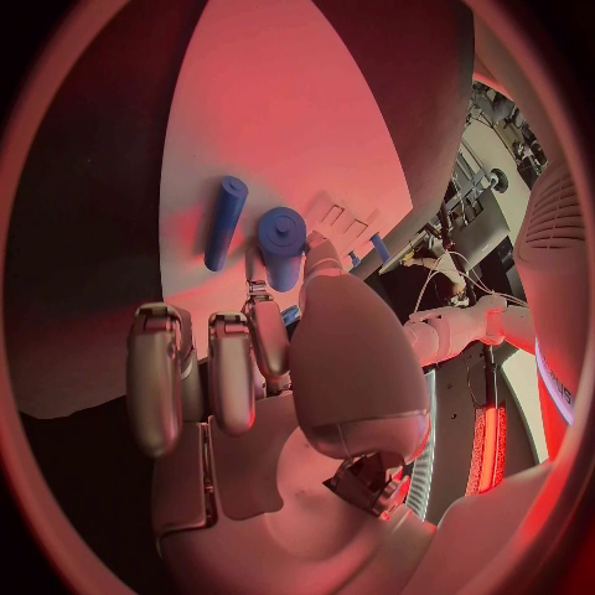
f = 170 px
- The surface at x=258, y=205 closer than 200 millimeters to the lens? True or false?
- True
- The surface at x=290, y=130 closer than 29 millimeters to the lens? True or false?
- False
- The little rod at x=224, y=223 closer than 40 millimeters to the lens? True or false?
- False
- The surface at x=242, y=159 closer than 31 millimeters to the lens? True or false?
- False
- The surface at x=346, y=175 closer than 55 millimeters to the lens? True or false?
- False
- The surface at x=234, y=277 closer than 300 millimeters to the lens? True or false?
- True
